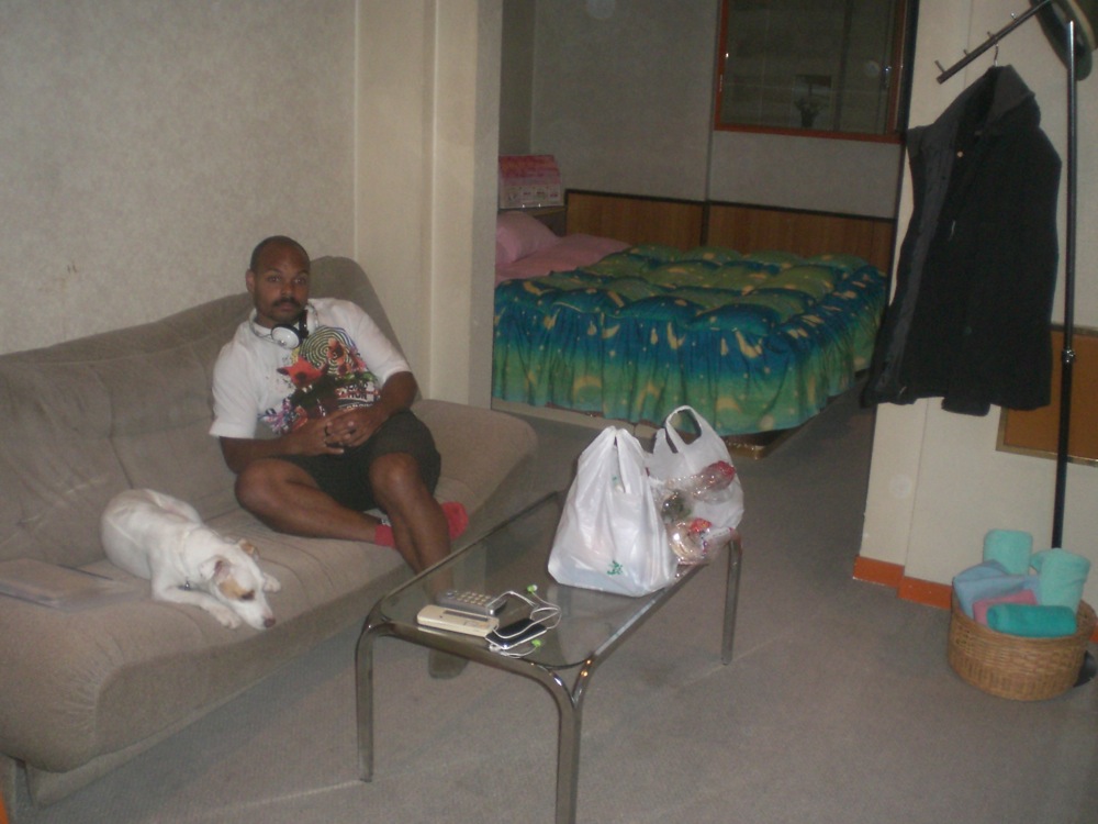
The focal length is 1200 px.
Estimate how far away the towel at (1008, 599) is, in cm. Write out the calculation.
Edge pixels: (972, 615), (1036, 599)
Real span ~ 17.6 cm
Span in the image = sqrt((1036 - 972)**2 + (615 - 599)**2) = 66 px
Depth = focal length * real span / span in the image = 1200 * 17.6 / 66 = 320.0 cm
